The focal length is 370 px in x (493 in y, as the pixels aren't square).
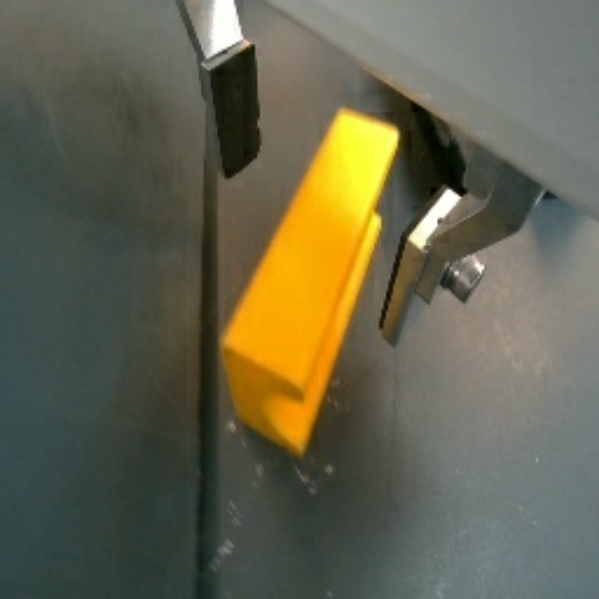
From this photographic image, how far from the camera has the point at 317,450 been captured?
0.144 m

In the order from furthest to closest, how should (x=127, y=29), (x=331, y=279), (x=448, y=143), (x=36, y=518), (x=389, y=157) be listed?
(x=127, y=29) → (x=448, y=143) → (x=389, y=157) → (x=331, y=279) → (x=36, y=518)

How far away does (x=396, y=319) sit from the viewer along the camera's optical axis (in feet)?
0.450

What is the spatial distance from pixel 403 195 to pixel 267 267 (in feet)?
0.380

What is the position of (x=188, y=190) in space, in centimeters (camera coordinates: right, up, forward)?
(-5.3, 4.1, 18.4)

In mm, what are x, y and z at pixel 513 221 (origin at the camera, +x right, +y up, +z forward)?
(55, 15, 90)

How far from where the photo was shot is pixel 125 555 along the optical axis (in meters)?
0.104

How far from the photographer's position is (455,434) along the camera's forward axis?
14.7cm

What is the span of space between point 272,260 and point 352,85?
0.566 feet

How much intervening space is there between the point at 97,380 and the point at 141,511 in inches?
1.34

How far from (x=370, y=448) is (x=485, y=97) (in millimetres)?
108

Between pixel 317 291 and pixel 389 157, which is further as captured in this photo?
pixel 389 157

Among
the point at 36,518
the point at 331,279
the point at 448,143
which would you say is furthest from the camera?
the point at 448,143

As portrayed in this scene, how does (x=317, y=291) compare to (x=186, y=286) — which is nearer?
(x=317, y=291)

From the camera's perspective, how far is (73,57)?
161 mm

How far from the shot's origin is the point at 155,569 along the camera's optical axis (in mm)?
108

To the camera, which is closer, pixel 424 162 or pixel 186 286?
pixel 186 286

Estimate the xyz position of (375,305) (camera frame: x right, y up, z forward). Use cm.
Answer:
(3.9, -0.2, 17.4)

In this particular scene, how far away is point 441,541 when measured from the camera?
13.0 cm

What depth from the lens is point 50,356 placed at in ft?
0.358

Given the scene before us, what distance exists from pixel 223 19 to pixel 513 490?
0.550ft

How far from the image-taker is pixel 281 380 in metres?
0.107

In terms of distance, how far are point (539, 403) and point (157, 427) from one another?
0.153 m
